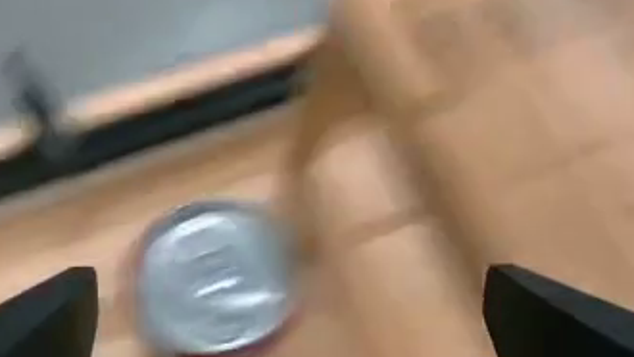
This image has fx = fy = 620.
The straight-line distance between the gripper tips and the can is 4 inches.
